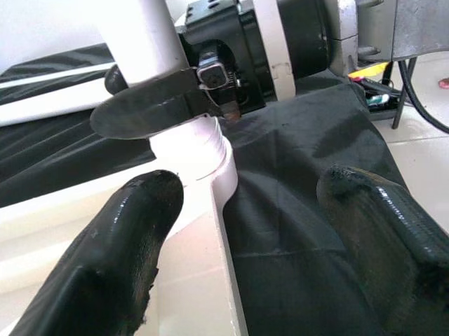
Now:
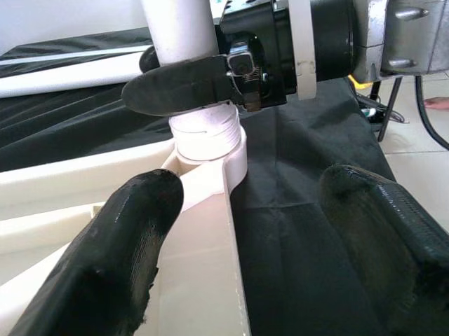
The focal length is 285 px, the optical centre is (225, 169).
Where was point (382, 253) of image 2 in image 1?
on the gripper
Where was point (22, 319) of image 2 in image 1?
on the gripper
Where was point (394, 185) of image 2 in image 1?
on the gripper
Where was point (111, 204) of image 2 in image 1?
on the gripper
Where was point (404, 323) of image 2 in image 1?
on the gripper
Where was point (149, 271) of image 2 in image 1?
on the gripper
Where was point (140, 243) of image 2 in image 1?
on the gripper
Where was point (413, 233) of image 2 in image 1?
on the gripper
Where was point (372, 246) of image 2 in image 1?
on the gripper
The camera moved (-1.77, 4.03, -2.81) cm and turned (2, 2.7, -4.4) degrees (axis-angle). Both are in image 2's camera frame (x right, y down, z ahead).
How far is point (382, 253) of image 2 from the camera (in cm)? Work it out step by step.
In image 1: it moves with the camera, so can't triangulate
Depth ≈ 6.7 cm
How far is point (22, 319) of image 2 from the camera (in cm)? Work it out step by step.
In image 1: it moves with the camera, so can't triangulate
Depth ≈ 5.6 cm
